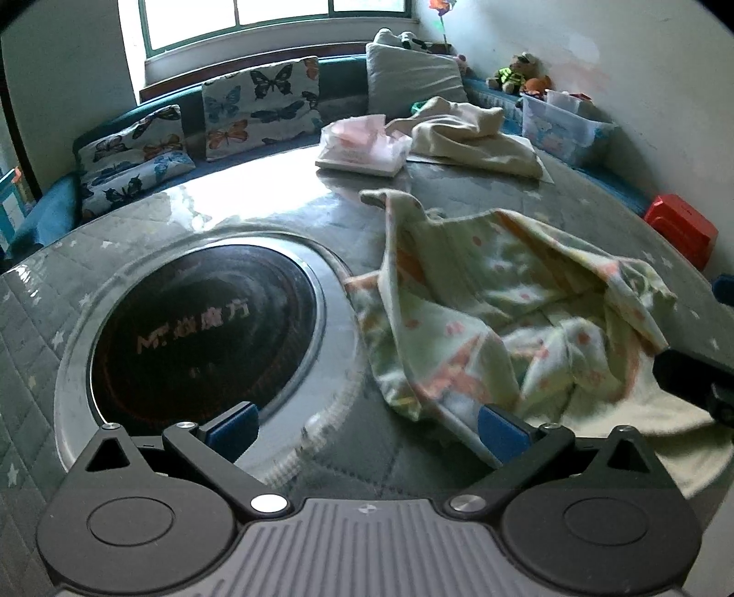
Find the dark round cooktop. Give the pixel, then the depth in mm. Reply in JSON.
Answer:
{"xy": [202, 331], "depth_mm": 268}

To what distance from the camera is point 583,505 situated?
0.166 feet

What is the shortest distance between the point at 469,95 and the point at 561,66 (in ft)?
2.053

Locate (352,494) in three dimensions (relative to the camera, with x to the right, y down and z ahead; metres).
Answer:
(-0.010, 0.100, 0.179)

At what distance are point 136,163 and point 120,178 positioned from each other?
127 millimetres

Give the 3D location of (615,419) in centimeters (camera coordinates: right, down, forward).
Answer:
(15.1, 6.0, 16.1)

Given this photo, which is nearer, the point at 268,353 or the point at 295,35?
the point at 268,353

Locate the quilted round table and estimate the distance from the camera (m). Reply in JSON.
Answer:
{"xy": [275, 216], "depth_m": 0.376}

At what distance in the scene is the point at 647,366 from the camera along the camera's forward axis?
0.566ft

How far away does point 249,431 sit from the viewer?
132 mm

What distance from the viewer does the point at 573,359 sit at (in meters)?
0.190

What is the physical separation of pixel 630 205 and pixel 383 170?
1.217 metres

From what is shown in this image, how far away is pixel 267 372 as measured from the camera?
0.240m

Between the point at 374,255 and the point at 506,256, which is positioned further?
the point at 374,255

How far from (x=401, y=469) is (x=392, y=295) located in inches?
4.03

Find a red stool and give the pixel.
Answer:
(681, 228)

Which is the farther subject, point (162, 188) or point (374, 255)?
point (162, 188)

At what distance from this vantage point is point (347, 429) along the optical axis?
20.7 centimetres

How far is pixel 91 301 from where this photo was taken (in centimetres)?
29.6

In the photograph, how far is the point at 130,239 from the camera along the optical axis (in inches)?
14.69
